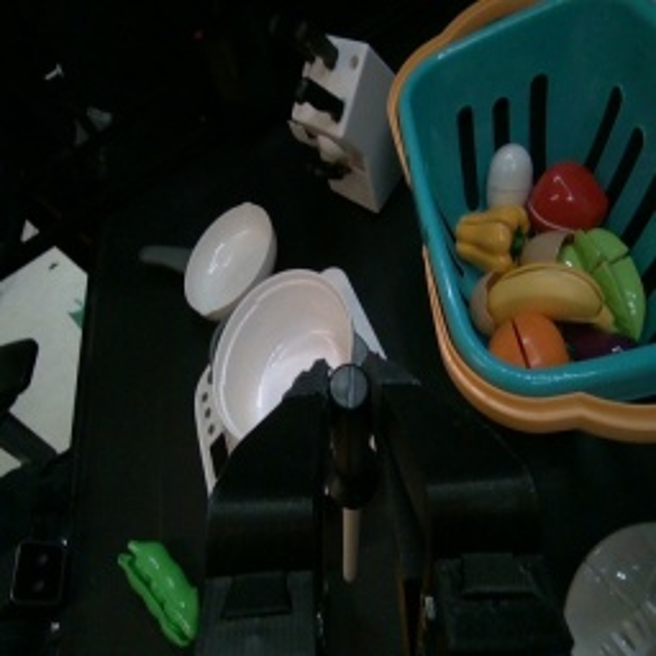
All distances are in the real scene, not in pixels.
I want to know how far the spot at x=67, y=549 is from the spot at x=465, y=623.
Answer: 435 millimeters.
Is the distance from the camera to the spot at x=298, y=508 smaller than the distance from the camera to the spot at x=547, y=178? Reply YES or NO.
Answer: YES.
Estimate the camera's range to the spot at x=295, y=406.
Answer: 105 millimeters.
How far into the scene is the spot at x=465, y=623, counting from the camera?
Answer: 66 millimeters.
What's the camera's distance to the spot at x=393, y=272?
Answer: 397 millimeters.
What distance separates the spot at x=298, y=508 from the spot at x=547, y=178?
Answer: 353 millimeters.
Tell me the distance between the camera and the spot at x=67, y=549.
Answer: 383 millimeters.
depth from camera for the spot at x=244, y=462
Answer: 84 millimeters.
